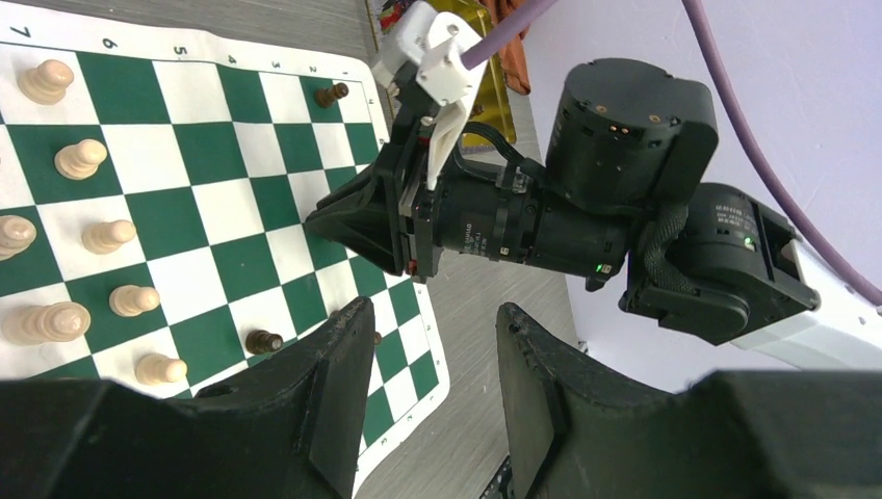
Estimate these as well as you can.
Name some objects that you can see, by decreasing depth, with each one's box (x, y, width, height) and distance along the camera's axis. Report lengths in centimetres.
1. dark brown chess piece: [314, 83, 34, 25]; 35.8 cm
2. green and white chessboard: [0, 3, 449, 484]; 25.6 cm
3. light wooden chess piece: [135, 353, 52, 33]; 22.7 cm
4. light wooden chess piece: [109, 285, 51, 32]; 22.1 cm
5. light wooden chess piece: [82, 220, 54, 35]; 21.6 cm
6. light wooden chess piece: [54, 138, 54, 43]; 20.6 cm
7. light wooden chess piece: [18, 59, 56, 46]; 20.0 cm
8. light wooden chess piece: [0, 301, 92, 44]; 17.0 cm
9. light wooden chess piece: [0, 215, 36, 46]; 16.8 cm

